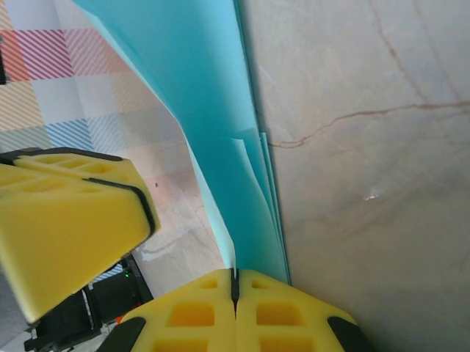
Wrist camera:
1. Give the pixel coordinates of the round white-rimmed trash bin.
Round white-rimmed trash bin not found
